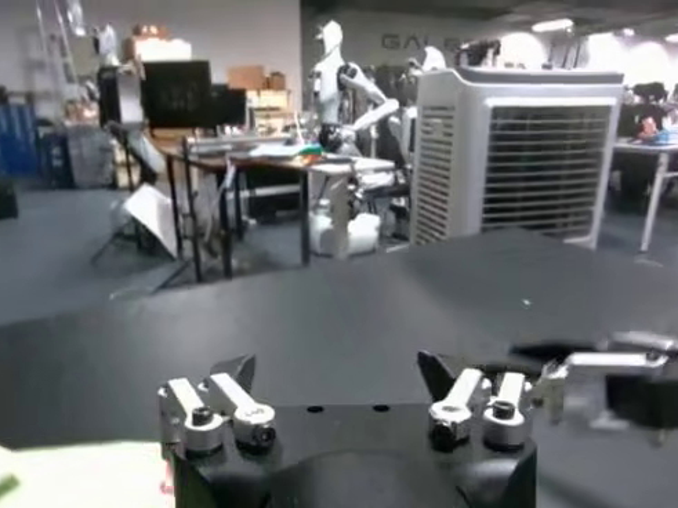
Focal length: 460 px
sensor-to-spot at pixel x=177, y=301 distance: 0.6 m
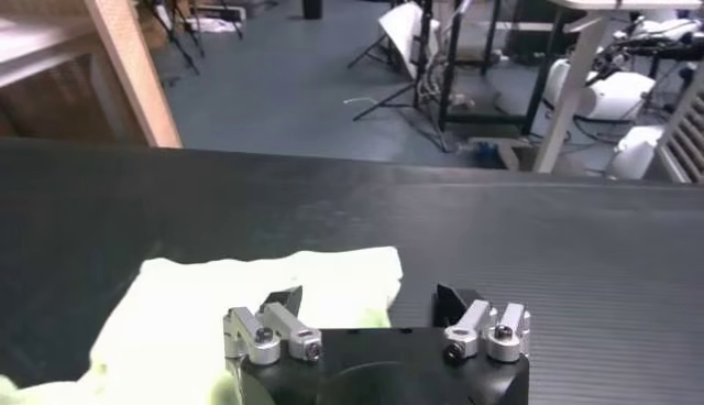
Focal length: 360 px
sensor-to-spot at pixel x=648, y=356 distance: 0.2 m
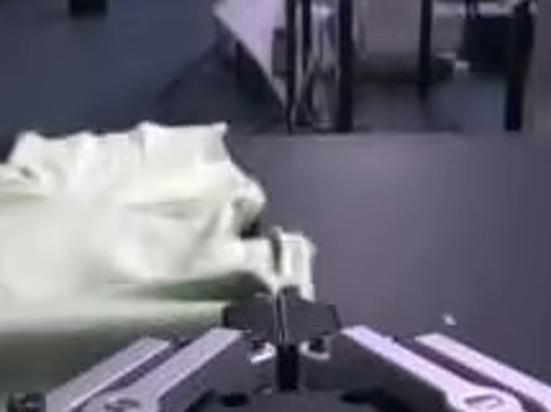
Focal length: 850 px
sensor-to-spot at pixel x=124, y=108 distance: 3.4 m
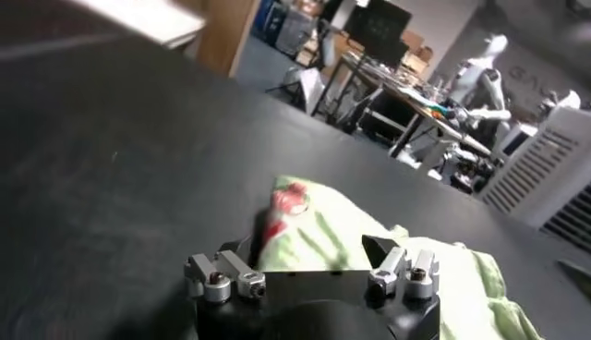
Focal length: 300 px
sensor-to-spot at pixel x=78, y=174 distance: 0.2 m
